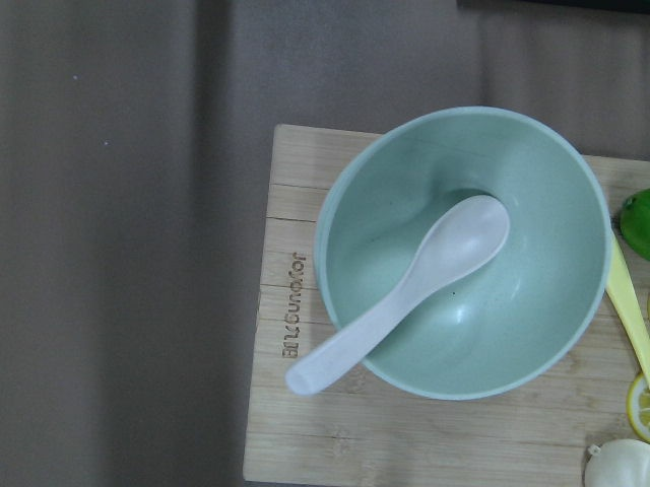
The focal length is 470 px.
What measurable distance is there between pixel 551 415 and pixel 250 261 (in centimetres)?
23.2

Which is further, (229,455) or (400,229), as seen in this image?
(229,455)

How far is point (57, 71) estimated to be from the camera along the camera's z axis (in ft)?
1.047

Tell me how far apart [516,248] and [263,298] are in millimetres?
158

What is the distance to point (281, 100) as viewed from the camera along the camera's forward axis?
0.326 m

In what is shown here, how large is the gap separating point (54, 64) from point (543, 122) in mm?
343

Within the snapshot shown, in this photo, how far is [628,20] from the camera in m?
0.340

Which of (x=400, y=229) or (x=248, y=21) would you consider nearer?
(x=400, y=229)

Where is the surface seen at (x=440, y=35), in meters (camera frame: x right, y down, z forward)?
(0.081, -0.147, 0.333)

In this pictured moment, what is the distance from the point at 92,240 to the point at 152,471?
0.529 feet

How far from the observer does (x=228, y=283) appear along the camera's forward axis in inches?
12.68

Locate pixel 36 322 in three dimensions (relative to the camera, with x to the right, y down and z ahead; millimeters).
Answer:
(-195, 54, 316)

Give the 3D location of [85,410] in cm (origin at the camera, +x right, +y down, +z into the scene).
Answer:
(-16.2, 11.4, 31.6)

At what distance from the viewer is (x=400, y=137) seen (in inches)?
7.96

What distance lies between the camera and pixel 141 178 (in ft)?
1.052

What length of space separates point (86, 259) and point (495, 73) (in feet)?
1.023

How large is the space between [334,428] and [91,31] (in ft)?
1.036

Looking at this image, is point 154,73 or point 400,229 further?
point 154,73

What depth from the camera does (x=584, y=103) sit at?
1.103ft

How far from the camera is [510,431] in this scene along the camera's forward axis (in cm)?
32.0

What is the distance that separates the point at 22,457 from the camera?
0.313 meters
